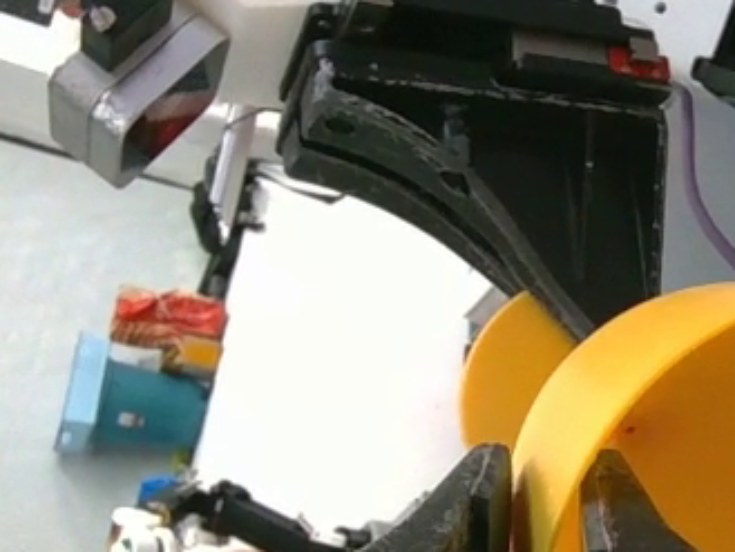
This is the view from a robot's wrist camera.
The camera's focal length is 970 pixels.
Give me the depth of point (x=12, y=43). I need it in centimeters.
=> 331.8 cm
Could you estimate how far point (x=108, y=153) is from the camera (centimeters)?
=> 26.5 cm
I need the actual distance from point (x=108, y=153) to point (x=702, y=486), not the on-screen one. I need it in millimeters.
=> 172 mm
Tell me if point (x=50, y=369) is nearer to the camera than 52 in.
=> no
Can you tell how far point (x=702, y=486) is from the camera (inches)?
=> 6.4 in
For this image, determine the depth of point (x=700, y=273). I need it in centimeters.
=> 71.0 cm
